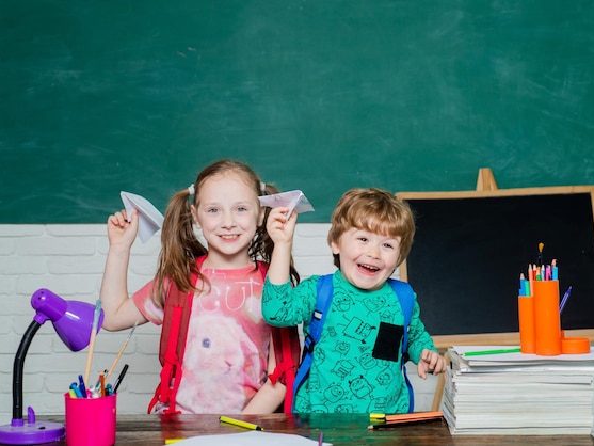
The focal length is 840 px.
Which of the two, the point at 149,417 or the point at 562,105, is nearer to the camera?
the point at 149,417

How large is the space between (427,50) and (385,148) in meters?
0.43

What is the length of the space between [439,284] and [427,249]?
14 cm

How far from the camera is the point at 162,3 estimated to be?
334cm

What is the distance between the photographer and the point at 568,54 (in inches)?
132

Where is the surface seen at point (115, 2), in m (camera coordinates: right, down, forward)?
(-0.72, -0.87, 3.33)

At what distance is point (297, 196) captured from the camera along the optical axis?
1.78 m

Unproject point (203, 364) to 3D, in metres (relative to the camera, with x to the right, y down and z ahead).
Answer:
(-0.24, 0.36, 2.11)

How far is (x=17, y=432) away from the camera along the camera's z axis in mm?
1419

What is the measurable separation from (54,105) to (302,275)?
1194 millimetres

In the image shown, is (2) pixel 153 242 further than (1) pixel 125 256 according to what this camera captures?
Yes

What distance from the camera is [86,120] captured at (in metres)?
3.32

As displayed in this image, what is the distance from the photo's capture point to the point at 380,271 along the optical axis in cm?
192

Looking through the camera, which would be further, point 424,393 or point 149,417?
point 424,393

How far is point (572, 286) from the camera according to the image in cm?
308

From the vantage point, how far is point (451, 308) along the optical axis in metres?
3.03

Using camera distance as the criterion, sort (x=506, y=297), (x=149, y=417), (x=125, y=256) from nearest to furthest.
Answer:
1. (x=149, y=417)
2. (x=125, y=256)
3. (x=506, y=297)

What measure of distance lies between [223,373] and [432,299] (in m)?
1.17

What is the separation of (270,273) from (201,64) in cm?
172

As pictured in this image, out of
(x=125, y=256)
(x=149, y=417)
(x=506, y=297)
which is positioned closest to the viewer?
(x=149, y=417)

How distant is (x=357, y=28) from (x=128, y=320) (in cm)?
169

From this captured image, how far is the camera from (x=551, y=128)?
3.36m

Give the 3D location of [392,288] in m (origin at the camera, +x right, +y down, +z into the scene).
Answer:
(0.23, 0.16, 2.00)
